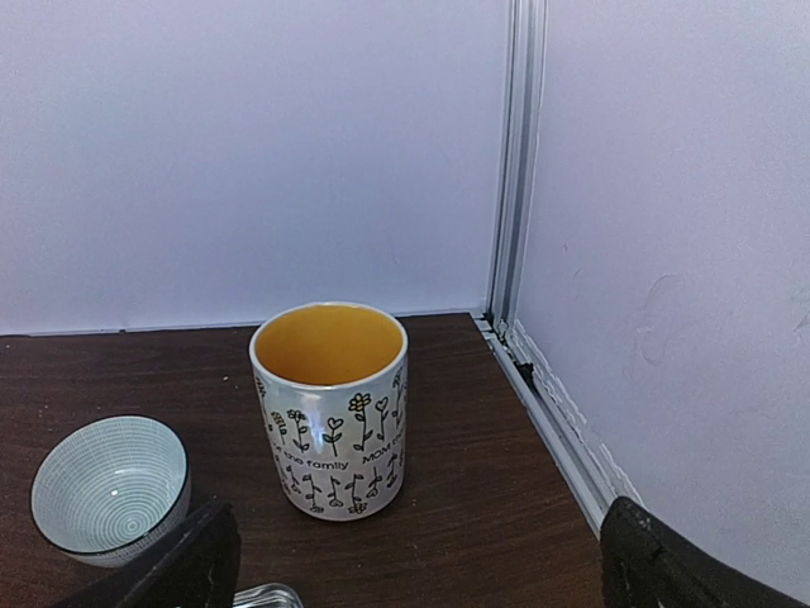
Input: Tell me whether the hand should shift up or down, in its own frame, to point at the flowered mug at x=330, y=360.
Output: down
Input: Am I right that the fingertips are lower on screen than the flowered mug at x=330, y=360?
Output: yes
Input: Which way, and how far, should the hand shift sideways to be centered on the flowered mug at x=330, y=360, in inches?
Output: left by 2.1 in
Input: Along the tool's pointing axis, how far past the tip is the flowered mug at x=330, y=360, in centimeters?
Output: about 17.4 cm
